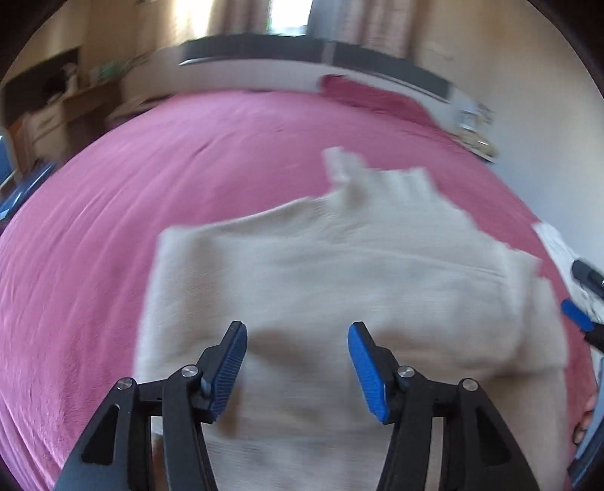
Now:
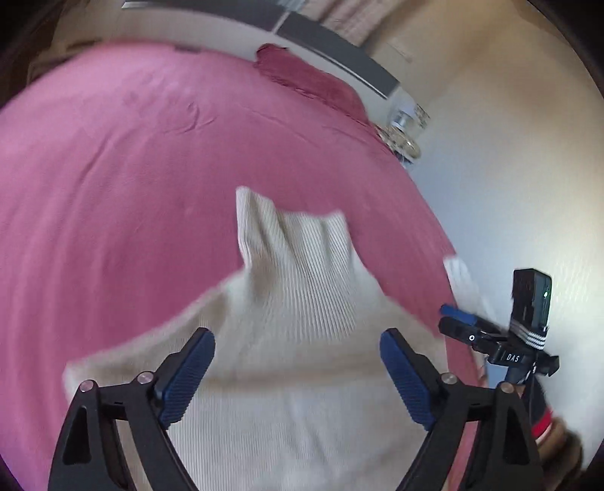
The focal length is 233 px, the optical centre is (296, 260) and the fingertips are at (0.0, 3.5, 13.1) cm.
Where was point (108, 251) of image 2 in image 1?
[221, 185]
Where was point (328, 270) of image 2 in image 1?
[417, 201]
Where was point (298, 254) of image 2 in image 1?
[386, 187]
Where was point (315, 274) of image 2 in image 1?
[404, 201]
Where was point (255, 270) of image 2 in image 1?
[348, 189]
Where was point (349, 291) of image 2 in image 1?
[439, 216]
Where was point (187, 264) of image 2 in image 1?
[288, 188]
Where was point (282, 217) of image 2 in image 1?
[367, 167]
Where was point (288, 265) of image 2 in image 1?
[377, 192]
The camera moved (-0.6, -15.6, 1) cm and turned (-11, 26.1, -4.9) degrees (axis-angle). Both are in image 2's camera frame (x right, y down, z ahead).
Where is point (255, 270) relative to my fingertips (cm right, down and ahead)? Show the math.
Match in image 1: (348, 189)
Lens distortion: small
Without the rotation = (348, 189) rotated by (11, -26.1, 4.9) degrees = (248, 137)
Shift in y = 137 − 270 = -133 px
Pixels from centre = 137 − 260 = -123 px
Depth = (focal length × move down − pixels from centre × move ahead) / shift = (233 × (-15.6) − (-123) × 1) / (-133) = (-3634.8 − (-123)) / (-133) = -3511.8 / (-133) = 26.4 cm
Right of the camera ≈ -4.8 cm
Down from the camera ≈ 1.1 cm
Offset = (right, down, depth) − fingertips = (-4.8, 1.1, 26.4) − (0.0, 3.5, 13.1) = (-4.8, -2.4, 13.3) cm
If I closed now, would that point be between the fingertips? no
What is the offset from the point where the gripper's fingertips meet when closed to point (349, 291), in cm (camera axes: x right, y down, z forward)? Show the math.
Match in image 1: (439, 216)
Lens distortion: large, but it has little effect on this depth
Without the rotation = (439, 216) rotated by (11, -26.1, 4.9) degrees = (326, 184)
Shift in y = 184 − 291 = -107 px
Pixels from centre = 184 − 260 = -76 px
Depth = (focal length × move down − pixels from centre × move ahead) / shift = (233 × (-15.6) − (-76) × 1) / (-107) = (-3634.8 − (-76)) / (-107) = -3558.8 / (-107) = 33.3 cm
Right of the camera ≈ 7.7 cm
Down from the camera ≈ 4.5 cm
Offset = (right, down, depth) − fingertips = (7.7, 4.5, 33.3) − (0.0, 3.5, 13.1) = (7.7, 1.0, 20.2) cm
If I closed now, would that point be between the fingertips? no
